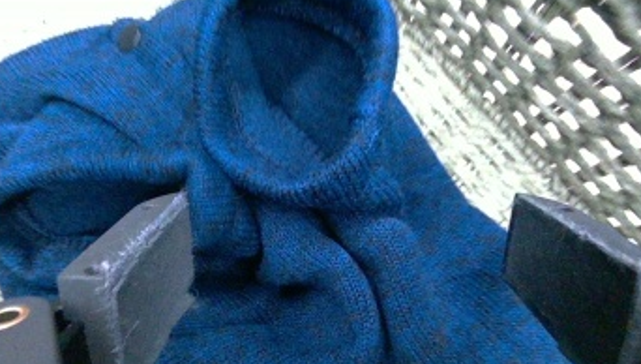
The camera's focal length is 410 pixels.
the surface at (104, 156) vs the surface at (565, 124), which is further away

The surface at (565, 124).

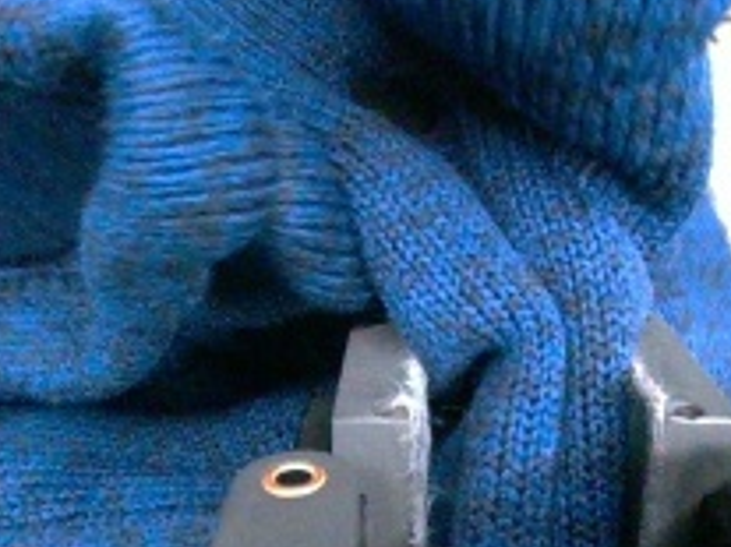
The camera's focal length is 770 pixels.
the surface at (630, 298) vs the surface at (12, 224), which is further away

The surface at (12, 224).

